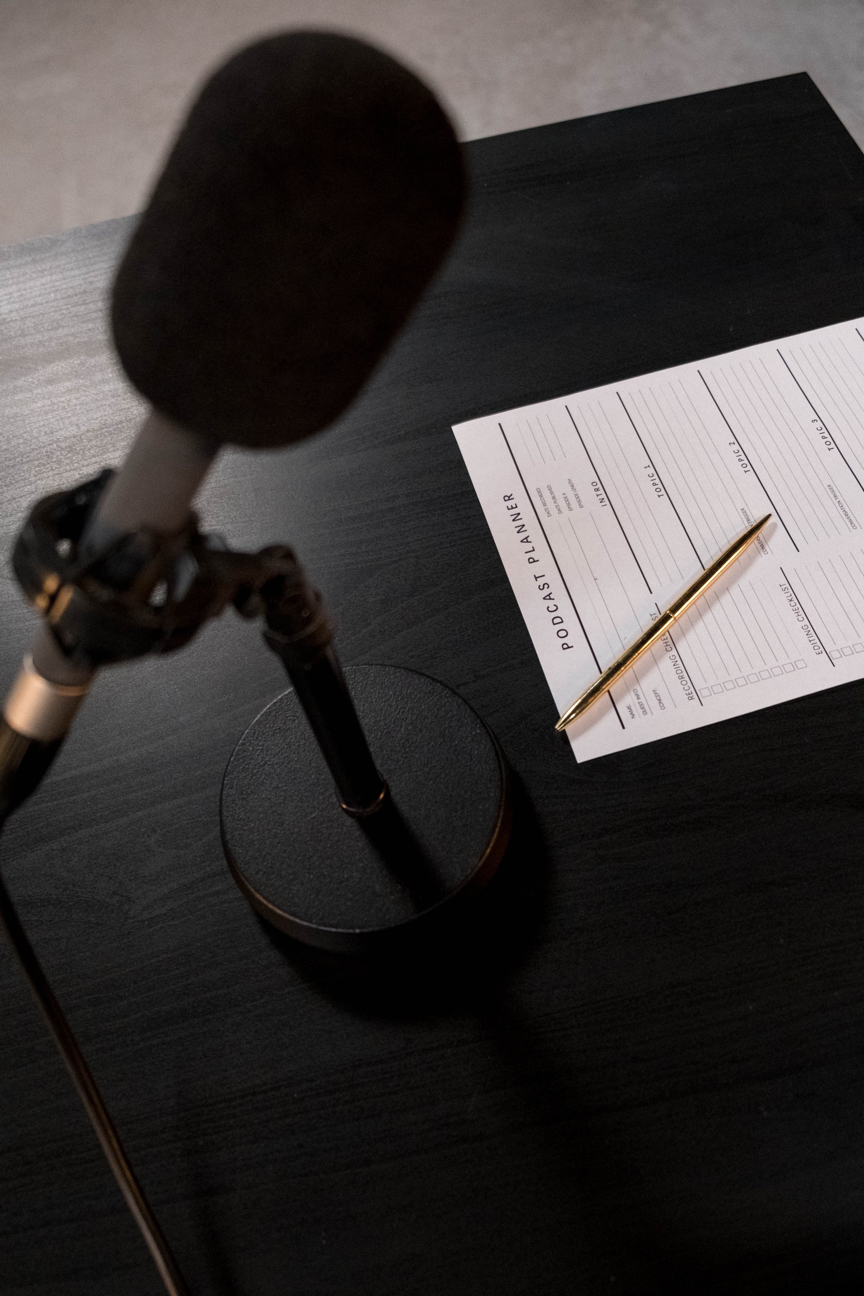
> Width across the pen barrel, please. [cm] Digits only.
0.7
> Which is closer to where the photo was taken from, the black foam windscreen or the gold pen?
black foam windscreen
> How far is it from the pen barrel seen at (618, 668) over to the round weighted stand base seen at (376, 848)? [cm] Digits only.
13.1
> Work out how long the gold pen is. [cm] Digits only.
12.8
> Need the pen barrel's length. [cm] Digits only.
6.8
